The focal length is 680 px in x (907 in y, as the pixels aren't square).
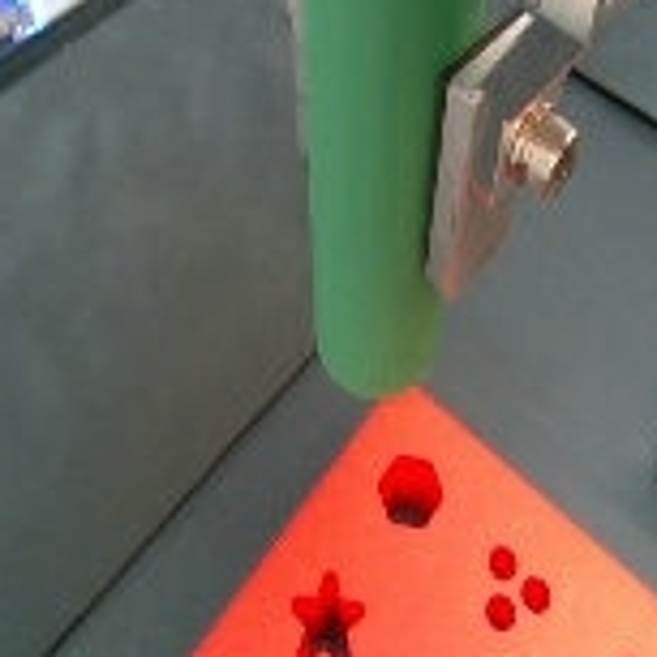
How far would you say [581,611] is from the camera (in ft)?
1.091

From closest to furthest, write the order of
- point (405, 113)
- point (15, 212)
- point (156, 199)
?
1. point (405, 113)
2. point (15, 212)
3. point (156, 199)

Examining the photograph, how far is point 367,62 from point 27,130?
32.3 centimetres

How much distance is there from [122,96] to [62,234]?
72 millimetres

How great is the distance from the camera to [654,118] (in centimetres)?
56.1

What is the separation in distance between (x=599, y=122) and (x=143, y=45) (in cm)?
38.5

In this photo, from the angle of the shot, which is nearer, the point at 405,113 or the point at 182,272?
the point at 405,113

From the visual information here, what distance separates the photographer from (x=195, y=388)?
43.1 cm

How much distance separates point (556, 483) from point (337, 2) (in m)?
0.361

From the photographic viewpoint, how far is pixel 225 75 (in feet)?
1.432

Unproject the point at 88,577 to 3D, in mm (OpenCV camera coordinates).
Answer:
(-141, 109, 398)

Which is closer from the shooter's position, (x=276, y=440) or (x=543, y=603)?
(x=543, y=603)

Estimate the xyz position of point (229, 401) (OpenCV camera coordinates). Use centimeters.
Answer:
(-6.4, 3.6, 44.2)

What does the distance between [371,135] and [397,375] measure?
5.8 cm

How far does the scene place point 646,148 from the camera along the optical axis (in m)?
0.558

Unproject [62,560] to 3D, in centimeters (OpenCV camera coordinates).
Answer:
(-15.3, 10.0, 39.1)

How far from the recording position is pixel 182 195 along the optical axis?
0.424 meters

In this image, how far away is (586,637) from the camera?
1.071ft

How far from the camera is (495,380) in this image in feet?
1.505

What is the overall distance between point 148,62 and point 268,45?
0.270ft

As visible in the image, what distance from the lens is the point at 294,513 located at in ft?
1.387

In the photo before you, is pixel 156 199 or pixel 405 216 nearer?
pixel 405 216

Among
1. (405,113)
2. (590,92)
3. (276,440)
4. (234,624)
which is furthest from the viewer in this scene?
(590,92)
